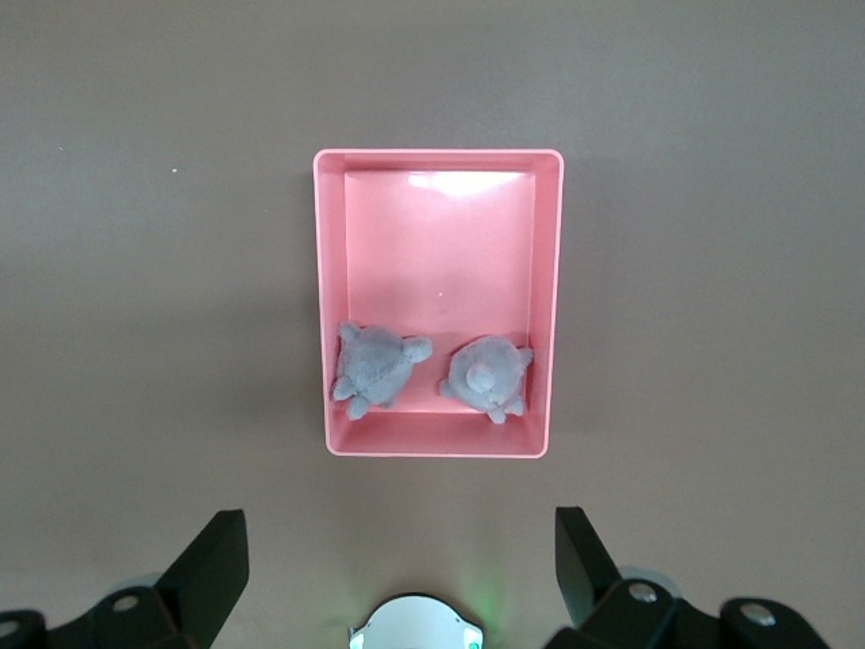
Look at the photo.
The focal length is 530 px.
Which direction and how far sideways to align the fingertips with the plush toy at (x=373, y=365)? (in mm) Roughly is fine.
left 54 mm
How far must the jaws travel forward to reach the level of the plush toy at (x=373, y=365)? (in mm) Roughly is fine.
413 mm
